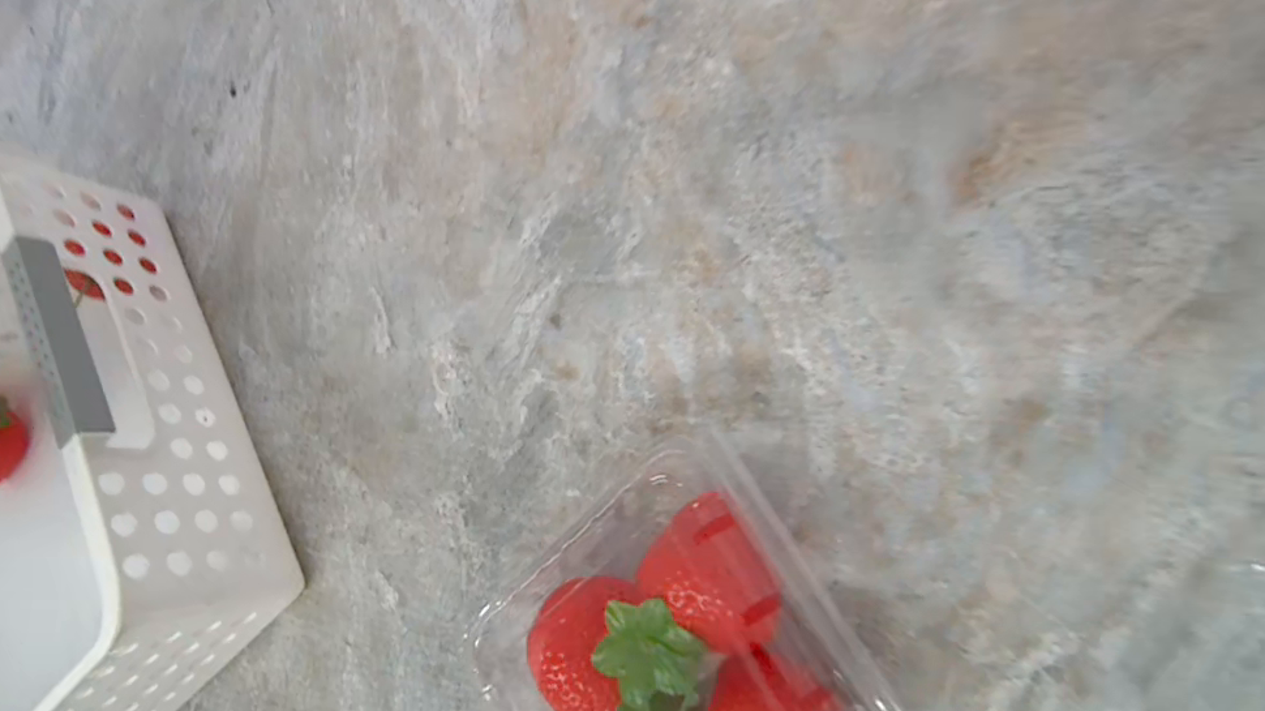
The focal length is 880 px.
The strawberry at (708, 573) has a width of 3.6 cm.
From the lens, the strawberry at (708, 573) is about 22.0 cm away.
